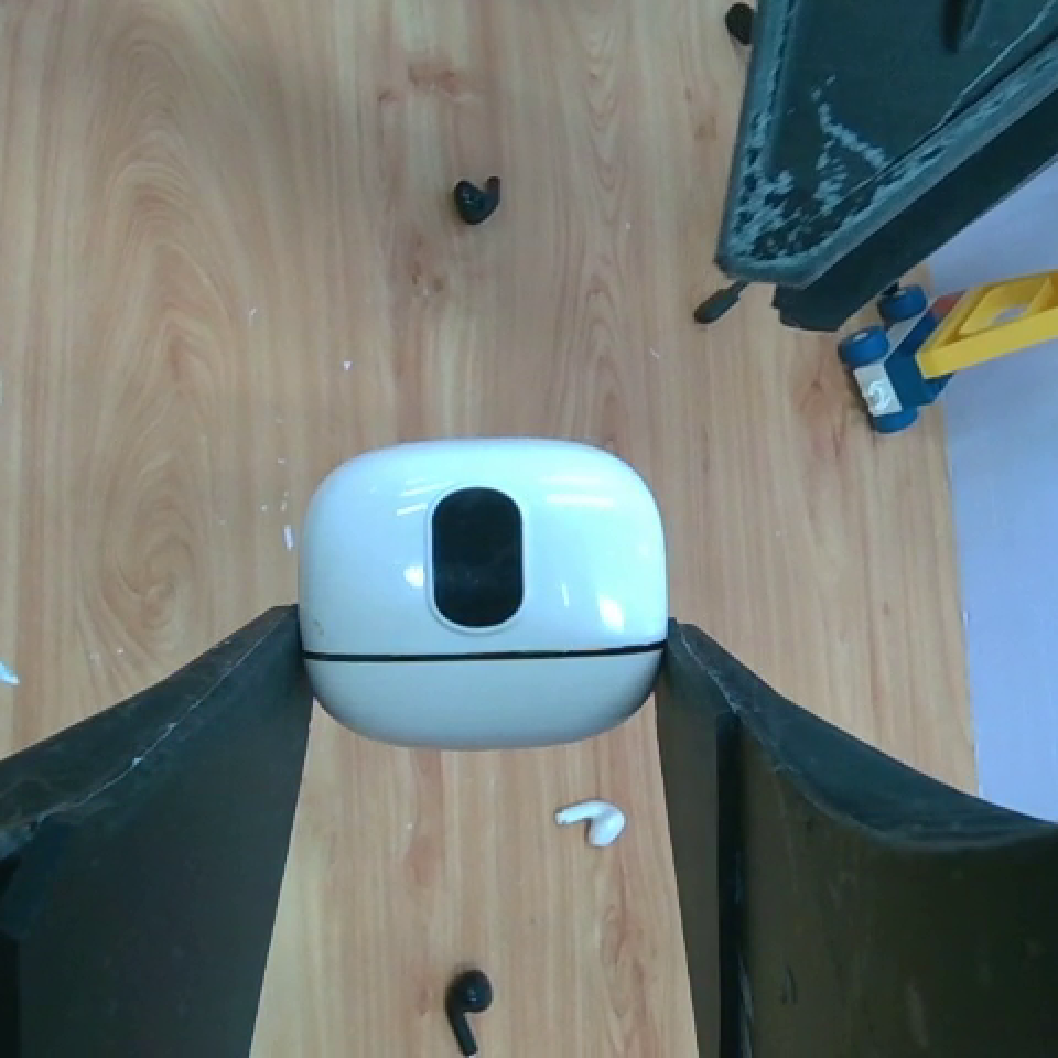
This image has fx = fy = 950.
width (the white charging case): 0.051 m
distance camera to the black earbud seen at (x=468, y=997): 0.349 m
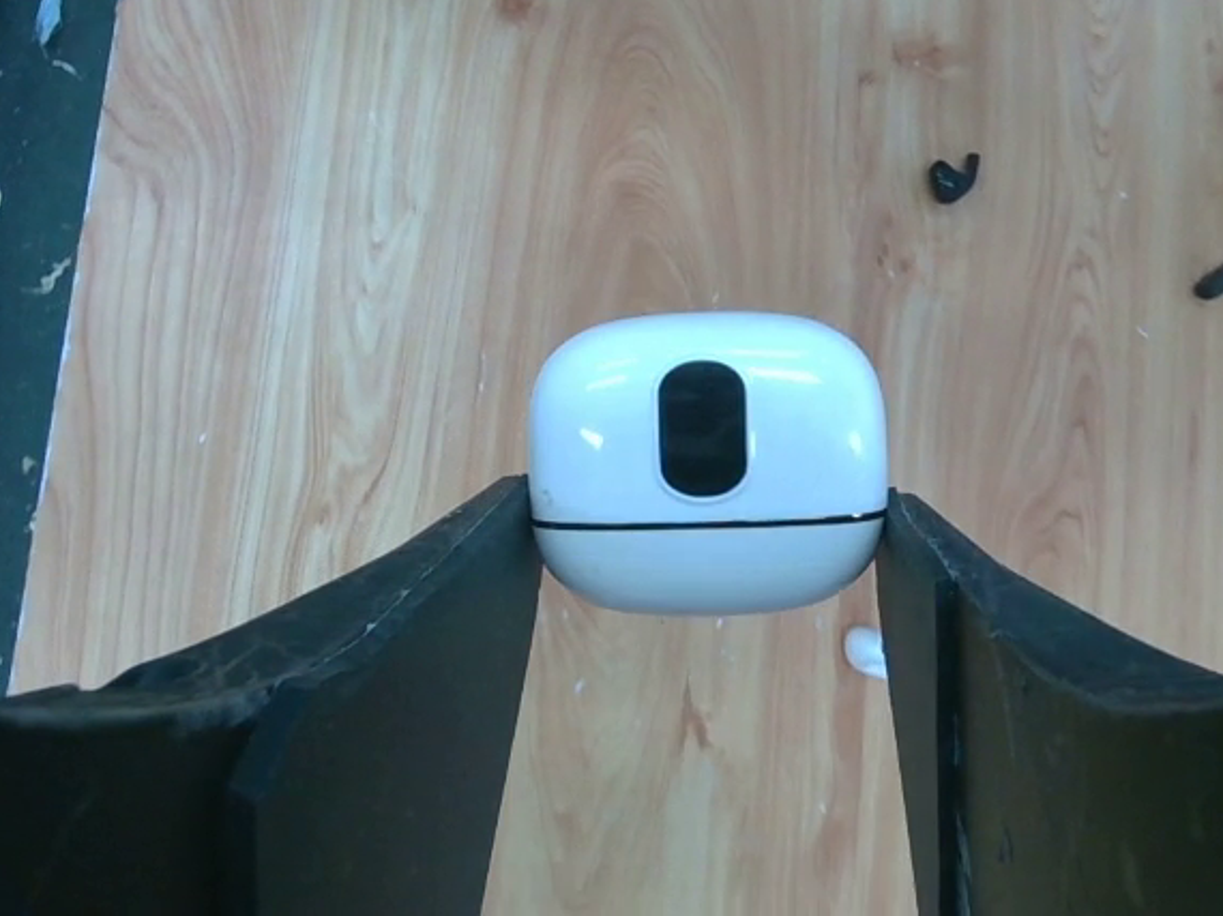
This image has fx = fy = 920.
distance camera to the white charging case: 0.126 m
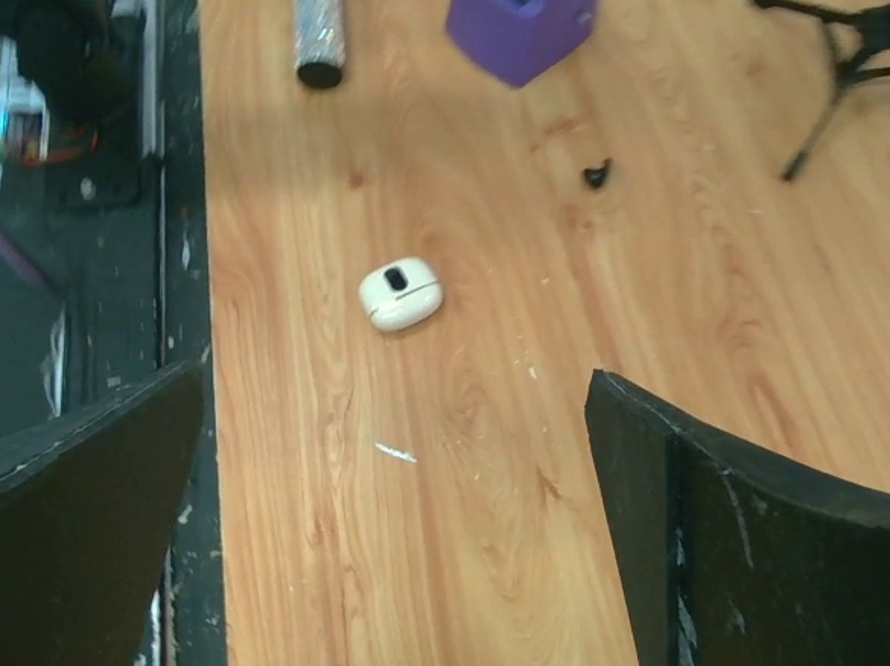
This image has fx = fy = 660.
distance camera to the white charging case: 0.438 m
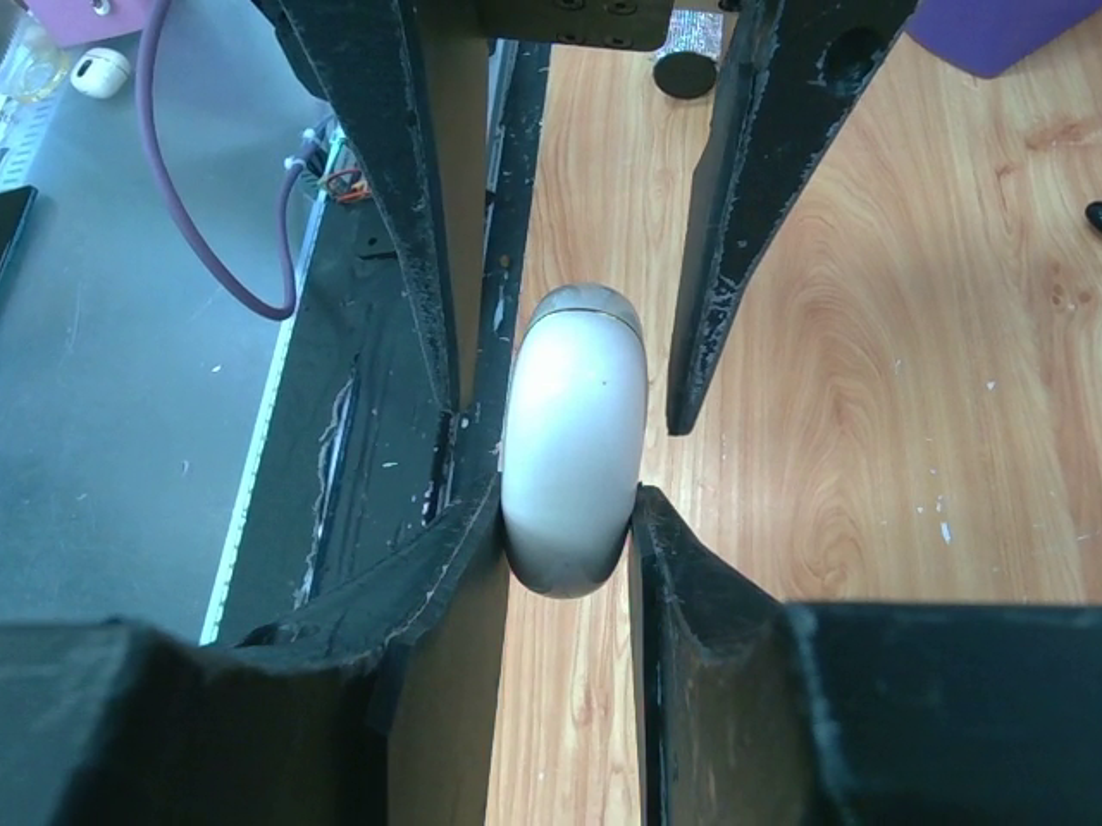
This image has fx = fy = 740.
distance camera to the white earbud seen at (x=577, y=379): 0.109 m
